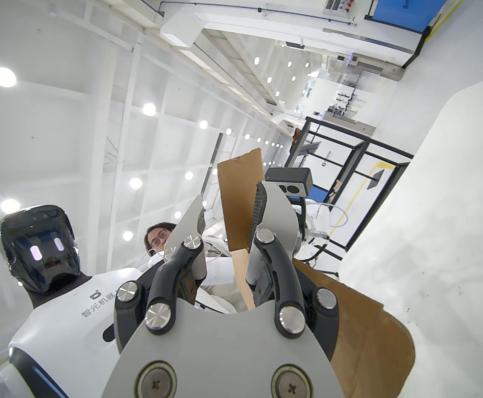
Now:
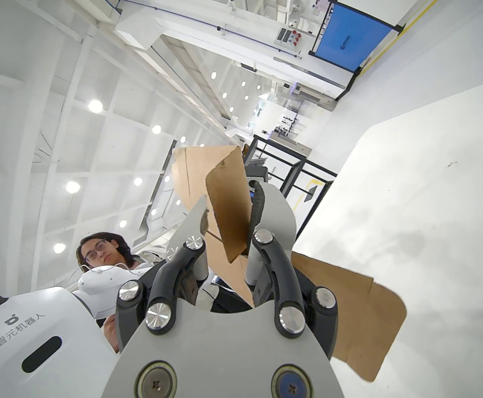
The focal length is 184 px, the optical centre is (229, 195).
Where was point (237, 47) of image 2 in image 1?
[279, 26]
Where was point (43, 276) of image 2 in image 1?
[116, 259]
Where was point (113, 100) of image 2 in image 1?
[163, 101]
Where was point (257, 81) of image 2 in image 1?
[305, 58]
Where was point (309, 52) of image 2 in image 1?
[365, 17]
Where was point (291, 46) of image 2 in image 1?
[342, 13]
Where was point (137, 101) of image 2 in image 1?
[185, 99]
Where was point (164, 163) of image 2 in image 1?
[211, 157]
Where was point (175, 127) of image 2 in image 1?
[220, 120]
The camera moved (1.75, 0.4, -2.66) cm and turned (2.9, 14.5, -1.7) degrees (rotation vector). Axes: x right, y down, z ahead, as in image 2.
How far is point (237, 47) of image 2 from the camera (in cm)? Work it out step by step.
In image 1: (279, 26)
Lens distortion: too large to triangulate
Depth by eye ≈ 318.2 cm
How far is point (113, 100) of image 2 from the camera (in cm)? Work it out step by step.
In image 1: (163, 101)
Lens distortion: small
Corrected for the turn = (163, 101) rotated by (-2.9, -14.5, 1.7) degrees = (110, 98)
Parallax in x = 110 − 113 = -3 px, too small to triangulate
Depth by eye ≈ 326.1 cm
